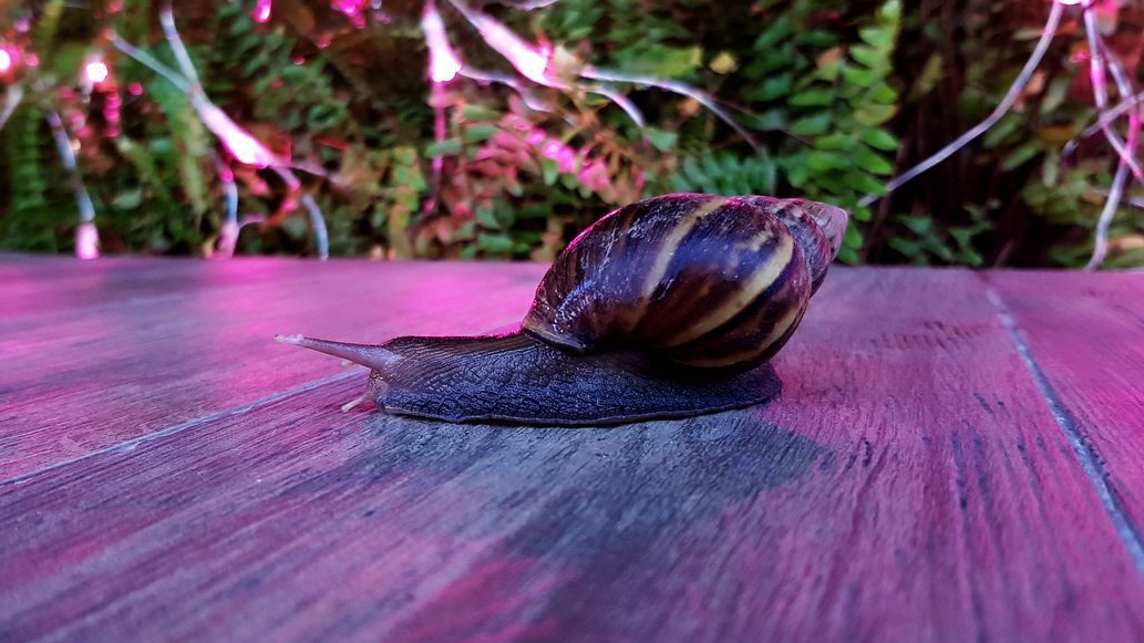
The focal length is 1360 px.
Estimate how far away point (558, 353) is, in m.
0.299
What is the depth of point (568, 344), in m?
0.297
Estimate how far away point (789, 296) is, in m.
0.286
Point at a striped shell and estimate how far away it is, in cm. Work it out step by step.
Location: (689, 280)
Opposite edges: (527, 313), (836, 251)
Apparent size = sqrt((836 - 527)^2 + (313 - 251)^2) = 315 px
True size ≈ 6.7 cm
Distance from the camera = focal length * true size / apparent size = 1360 * 6.7 / 315 = 28.9 cm
